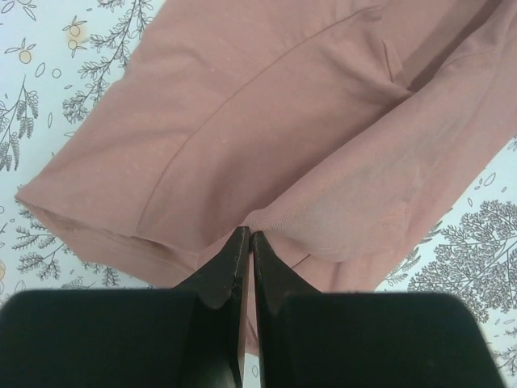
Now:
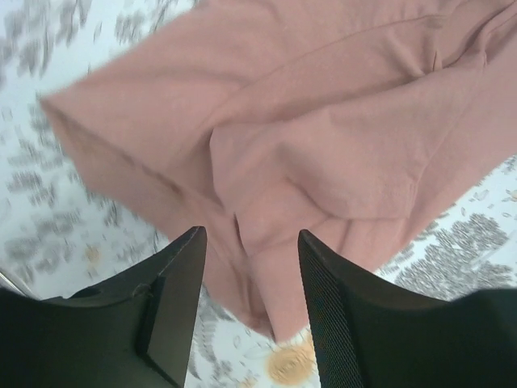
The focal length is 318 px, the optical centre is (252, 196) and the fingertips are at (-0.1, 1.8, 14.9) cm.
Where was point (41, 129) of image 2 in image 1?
[30, 216]
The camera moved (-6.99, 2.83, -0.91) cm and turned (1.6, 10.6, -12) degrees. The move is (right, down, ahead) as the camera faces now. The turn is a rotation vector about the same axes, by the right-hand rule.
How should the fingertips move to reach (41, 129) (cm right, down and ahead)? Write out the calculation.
In image 1: (30, 216)
Lens distortion: small
With the camera's turn undone = (30, 216) rotated by (-1.6, -10.6, 12) degrees = (-72, 168)
Shift in x = -72 - 41 = -113 px
Pixels from centre = -72 - 252 = -324 px
Depth = (focal length * move right - pixels from centre * move ahead) / shift = (318 * (-6.99) - (-324) * (-0.91)) / (-113) = (-2222.82 - 294.84) / (-113) = -2517.66 / (-113) = 22.3 cm
Right of the camera ~ -15.0 cm
Down from the camera ~ -4.8 cm
From the fingertips = (right, down, depth) - fingertips = (-15.0, -4.8, 22.3) - (-0.1, 1.8, 14.9) = (-14.9, -6.6, 7.4) cm
Would the fingertips close on that exact spot? no
